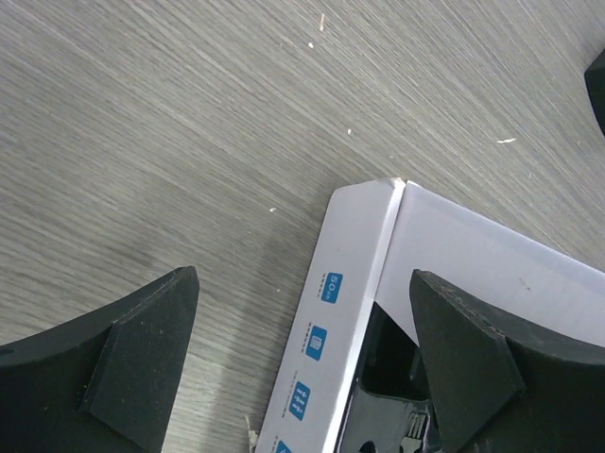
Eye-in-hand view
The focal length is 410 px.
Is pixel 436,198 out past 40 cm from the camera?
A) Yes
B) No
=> B) No
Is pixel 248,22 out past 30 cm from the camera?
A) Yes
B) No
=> B) No
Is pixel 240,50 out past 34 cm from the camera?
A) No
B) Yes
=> A) No
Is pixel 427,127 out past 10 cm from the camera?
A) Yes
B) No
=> A) Yes
